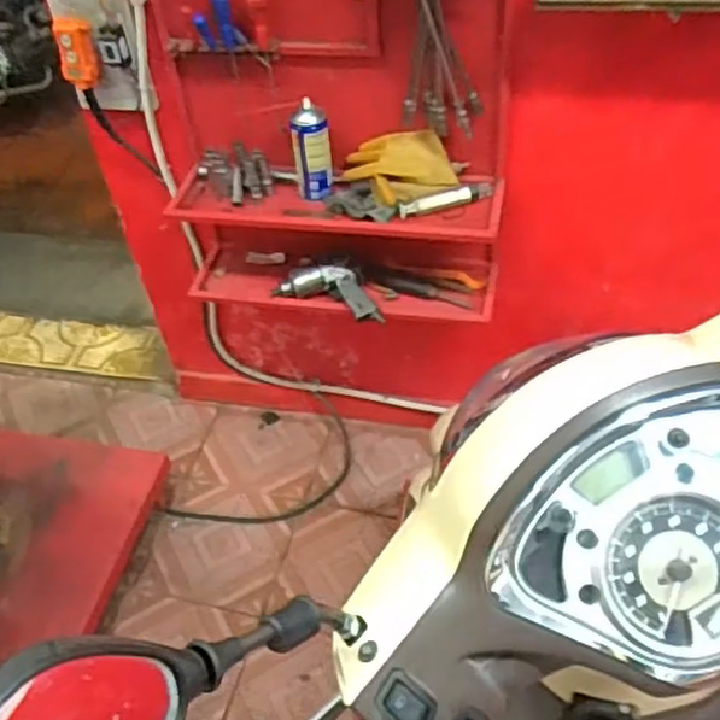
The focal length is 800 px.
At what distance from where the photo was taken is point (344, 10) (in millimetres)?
1295

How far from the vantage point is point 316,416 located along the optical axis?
204.1cm

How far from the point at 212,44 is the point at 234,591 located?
108.8 centimetres

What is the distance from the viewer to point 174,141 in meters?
1.55

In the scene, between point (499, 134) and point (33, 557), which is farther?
point (33, 557)

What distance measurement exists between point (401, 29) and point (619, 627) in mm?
1091

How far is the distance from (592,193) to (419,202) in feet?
1.06

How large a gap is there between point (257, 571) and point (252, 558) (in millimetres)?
35

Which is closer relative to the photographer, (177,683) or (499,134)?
(177,683)

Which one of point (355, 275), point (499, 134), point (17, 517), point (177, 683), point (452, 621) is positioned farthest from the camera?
point (17, 517)

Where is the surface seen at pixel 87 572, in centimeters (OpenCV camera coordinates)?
(-55.2, 43.0, 161.2)

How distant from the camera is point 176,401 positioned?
2.06 metres

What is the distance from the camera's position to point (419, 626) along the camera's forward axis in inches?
18.57

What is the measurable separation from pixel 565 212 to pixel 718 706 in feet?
3.05

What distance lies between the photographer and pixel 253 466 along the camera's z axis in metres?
1.93

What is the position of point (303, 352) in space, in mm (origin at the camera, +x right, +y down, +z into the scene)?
(-132, -17, 1863)

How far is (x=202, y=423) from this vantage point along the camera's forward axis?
77.46 inches

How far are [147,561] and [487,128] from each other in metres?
1.16

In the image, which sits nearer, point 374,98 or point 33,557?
point 374,98

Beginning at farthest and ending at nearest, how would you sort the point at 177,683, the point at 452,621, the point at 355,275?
the point at 355,275 > the point at 452,621 > the point at 177,683

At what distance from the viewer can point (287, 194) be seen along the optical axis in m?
1.48

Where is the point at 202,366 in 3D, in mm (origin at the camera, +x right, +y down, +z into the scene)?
(-384, 15, 1939)

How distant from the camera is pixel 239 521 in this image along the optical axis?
5.952 ft
